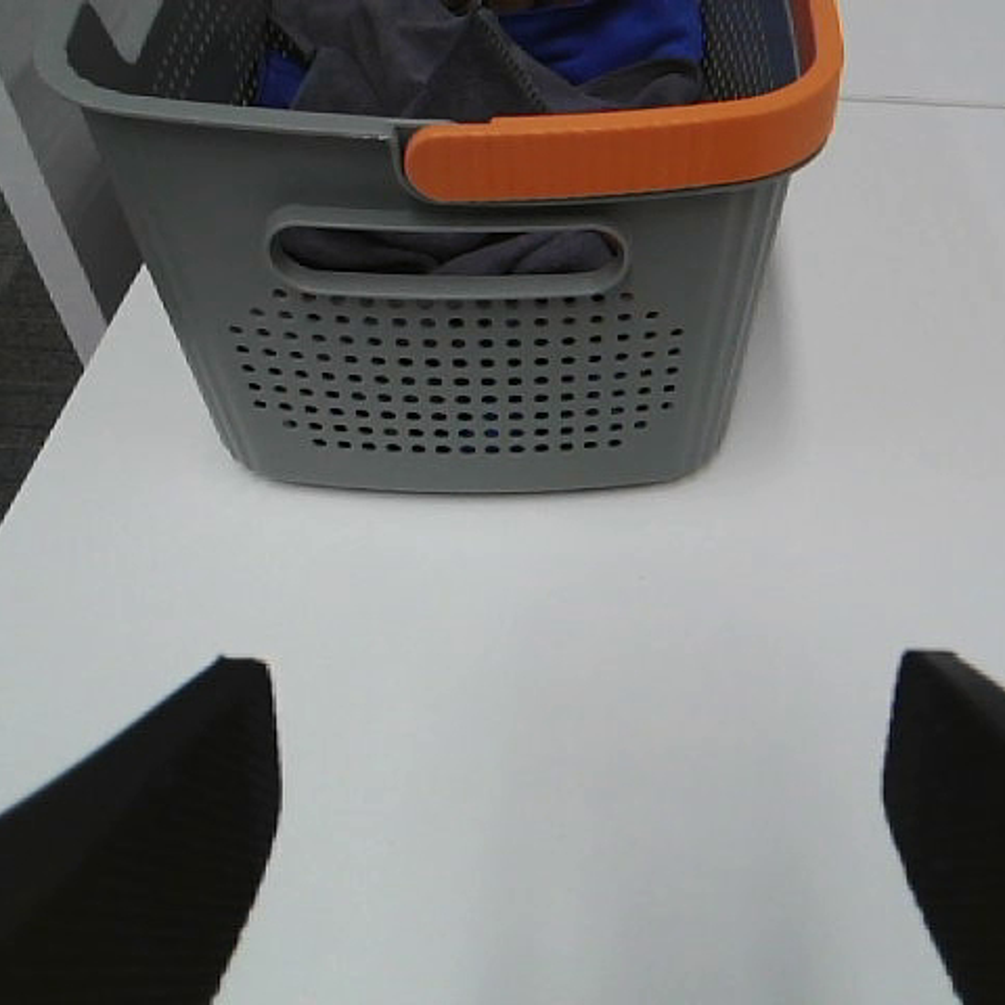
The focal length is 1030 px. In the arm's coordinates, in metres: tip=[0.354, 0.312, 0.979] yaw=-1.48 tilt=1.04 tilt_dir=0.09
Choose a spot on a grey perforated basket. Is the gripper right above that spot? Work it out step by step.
Grey perforated basket: at (470, 377)
Where the gripper would land: below the picture
Offset right in the picture ≈ -0.037 m
Offset up in the picture ≈ 0.221 m
Picture right, in the arm's axes = (cos(yaw), sin(yaw)) = (cos(-1.48), sin(-1.48)) = (0.091, -0.996)
Picture up, in the arm's axes = (-sin(yaw), cos(yaw)) = (0.996, 0.091)
Move = offset right × picture right + offset up × picture up = -0.037 × (0.091, -0.996) + 0.221 × (0.996, 0.091) = (0.217, 0.057) m
New position = tip + move = (0.354, 0.312) + (0.217, 0.057) = (0.571, 0.369) m
Length of the move = √(0.217² + 0.057²) = 0.224 m
Lined up (within 0.02 m)? 0.224 ≥ 0.02, so no
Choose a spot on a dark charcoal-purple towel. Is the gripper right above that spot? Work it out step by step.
Dark charcoal-purple towel: at (449, 76)
Where the gripper would land: below the picture
Offset right in the picture ≈ -0.057 m
Offset up in the picture ≈ 0.392 m
Picture right, in the arm's axes = (cos(yaw), sin(yaw)) = (cos(-1.48), sin(-1.48)) = (0.091, -0.996)
Picture up, in the arm's axes = (-sin(yaw), cos(yaw)) = (0.996, 0.091)
Move = offset right × picture right + offset up × picture up = -0.057 × (0.091, -0.996) + 0.392 × (0.996, 0.091) = (0.385, 0.092) m
New position = tip + move = (0.354, 0.312) + (0.385, 0.092) = (0.739, 0.404) m
Length of the move = √(0.385² + 0.092²) = 0.396 m
Lined up (within 0.02 m)? 0.396 ≥ 0.02, so no
